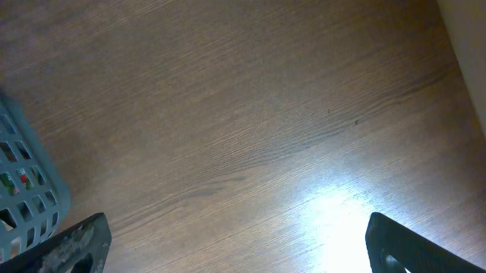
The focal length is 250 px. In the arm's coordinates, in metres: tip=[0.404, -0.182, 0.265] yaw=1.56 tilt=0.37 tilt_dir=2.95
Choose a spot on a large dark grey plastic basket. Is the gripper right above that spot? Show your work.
Large dark grey plastic basket: at (36, 208)
Going straight down, the gripper lands at: (228, 147)
Error right in the image ≈ -0.222 m
Error up in the image ≈ -0.063 m
Image right, in the arm's axes = (cos(yaw), sin(yaw)) = (cos(1.56), sin(1.56)) = (0.011, 1.000)
Image up, in the arm's axes = (-sin(yaw), cos(yaw)) = (-1.000, 0.011)
Move = error right · image right + error up · image up = -0.222 · (0.011, 1.000) + (-0.063) · (-1.000, 0.011) = (0.061, -0.223) m
New position = tip + move = (0.404, -0.182) + (0.061, -0.223) = (0.465, -0.405) m
Length of the move = √(0.061² + (-0.223)²) = 0.231 m
Lined up (within 0.02 m)? 0.231 ≥ 0.02, so no
